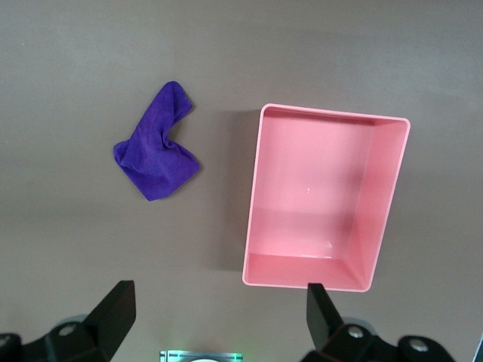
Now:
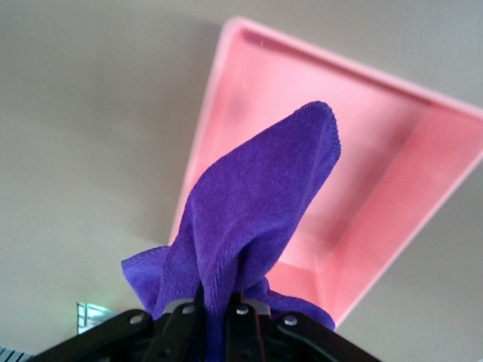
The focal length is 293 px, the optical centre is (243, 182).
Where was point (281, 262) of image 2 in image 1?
[314, 257]
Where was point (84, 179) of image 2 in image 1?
[166, 232]
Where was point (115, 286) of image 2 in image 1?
[191, 323]
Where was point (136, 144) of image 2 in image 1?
[203, 195]
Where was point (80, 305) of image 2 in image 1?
[162, 355]
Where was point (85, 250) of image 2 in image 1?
[167, 294]
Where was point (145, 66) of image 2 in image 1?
[204, 144]
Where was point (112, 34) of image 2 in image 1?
[183, 130]
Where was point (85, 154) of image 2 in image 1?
[167, 212]
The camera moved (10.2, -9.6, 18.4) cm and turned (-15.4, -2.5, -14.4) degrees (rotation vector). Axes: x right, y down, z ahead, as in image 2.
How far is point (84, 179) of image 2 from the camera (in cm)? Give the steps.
In image 1: (166, 232)
Lens distortion: small
With the camera's turn undone = (166, 232) rotated by (15.4, 2.5, 14.4) degrees = (179, 134)
Parallax in x = 179 - 84 = 95 px
Pixels from centre = 179 - 243 = -64 px
Depth = (focal length × move right - pixels from centre × move ahead) / parallax = (293 × 10.2 - (-64) × 18.4) / 95 = (2988.6 - (-1177.6)) / 95 = 4166.2 / 95 = 43.9 cm
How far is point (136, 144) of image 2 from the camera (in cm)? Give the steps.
In image 1: (203, 195)
Lens distortion: small
With the camera's turn undone = (203, 195) rotated by (15.4, 2.5, 14.4) degrees = (223, 107)
Parallax in x = 223 - 136 = 87 px
Pixels from centre = 223 - 243 = -20 px
Depth = (focal length × move right - pixels from centre × move ahead) / parallax = (293 × 10.2 - (-20) × 18.4) / 87 = (2988.6 - (-368)) / 87 = 3356.6 / 87 = 38.6 cm
